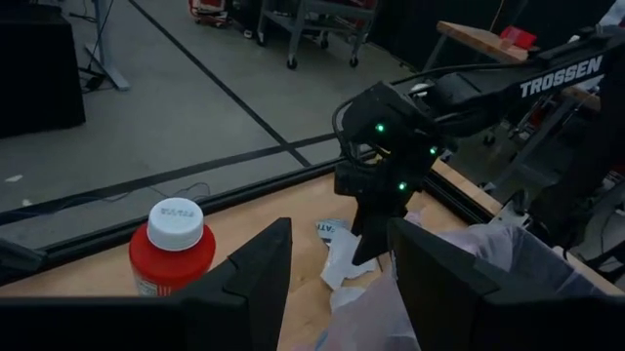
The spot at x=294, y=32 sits 3.3 m from the camera.
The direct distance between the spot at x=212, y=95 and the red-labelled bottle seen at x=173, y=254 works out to 2.5 m.
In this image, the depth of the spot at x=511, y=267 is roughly 0.3 m.
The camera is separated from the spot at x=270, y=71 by 3.2 m.
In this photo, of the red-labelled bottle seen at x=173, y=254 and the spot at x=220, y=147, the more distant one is the spot at x=220, y=147.
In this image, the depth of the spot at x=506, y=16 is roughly 3.8 m.
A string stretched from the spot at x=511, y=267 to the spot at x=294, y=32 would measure 3.4 m.
